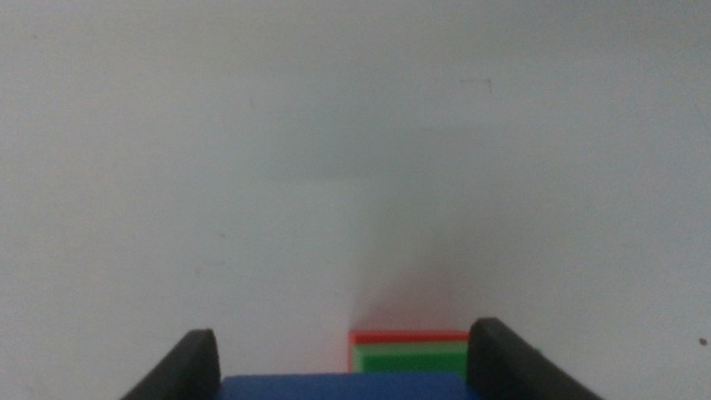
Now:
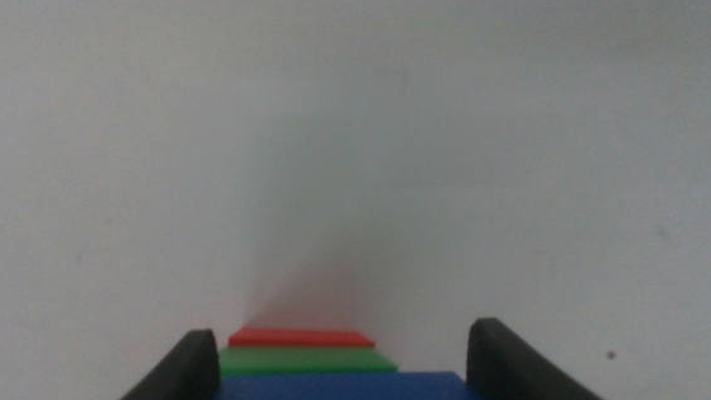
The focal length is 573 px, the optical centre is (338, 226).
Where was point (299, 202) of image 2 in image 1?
[394, 210]
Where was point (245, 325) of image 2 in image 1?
[353, 327]
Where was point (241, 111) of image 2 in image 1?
[336, 127]
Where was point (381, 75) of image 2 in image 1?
[464, 87]
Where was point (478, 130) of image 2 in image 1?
[559, 134]
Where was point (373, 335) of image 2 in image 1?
hidden
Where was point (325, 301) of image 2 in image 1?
[425, 302]
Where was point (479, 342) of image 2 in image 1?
on the gripper
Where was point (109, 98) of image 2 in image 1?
[215, 122]
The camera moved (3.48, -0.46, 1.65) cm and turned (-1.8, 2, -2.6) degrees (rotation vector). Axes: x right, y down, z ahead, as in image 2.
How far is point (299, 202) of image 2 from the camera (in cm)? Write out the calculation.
Same point in image 1: (394, 210)
Lens distortion: small
With the camera's turn undone = (394, 210) rotated by (1.8, -2, 2.6) degrees = (375, 194)
Disparity in x = 375 - 299 = 76 px
Pixels from centre = 375 - 338 = 37 px
Depth = (focal length * move right - pixels from centre * move ahead) / disparity = (573 * 3.48 - 37 * 1.65) / 76 = (1994.04 - 61.05) / 76 = 1932.99 / 76 = 25.4 cm
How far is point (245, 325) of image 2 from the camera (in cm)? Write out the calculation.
Same point in image 1: (353, 327)
Lens distortion: small
With the camera's turn undone = (353, 327) rotated by (1.8, -2, 2.6) degrees = (329, 309)
Disparity in x = 329 - 245 = 84 px
Pixels from centre = 329 - 338 = -9 px
Depth = (focal length * move right - pixels from centre * move ahead) / disparity = (573 * 3.48 - (-9) * 1.65) / 84 = (1994.04 - (-14.85)) / 84 = 2008.89 / 84 = 23.9 cm
